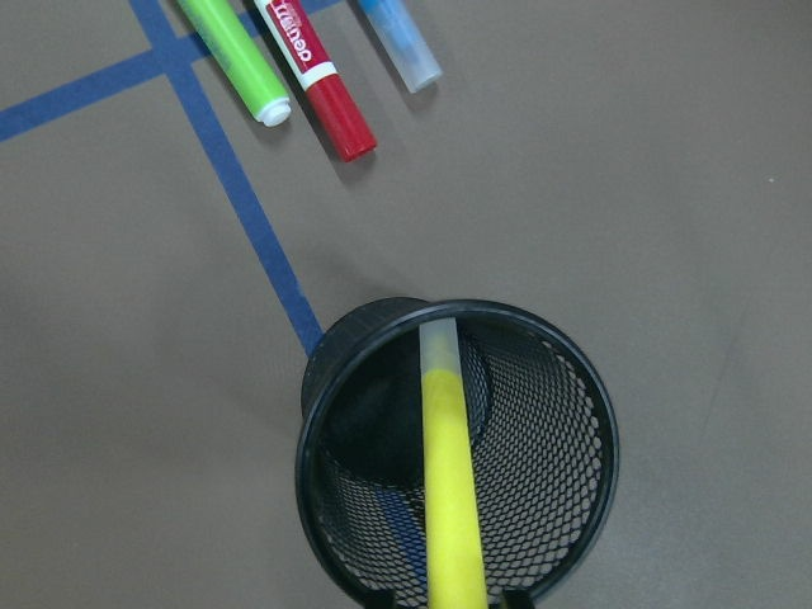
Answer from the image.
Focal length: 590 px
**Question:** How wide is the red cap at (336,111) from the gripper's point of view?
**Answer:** 1.4 centimetres.

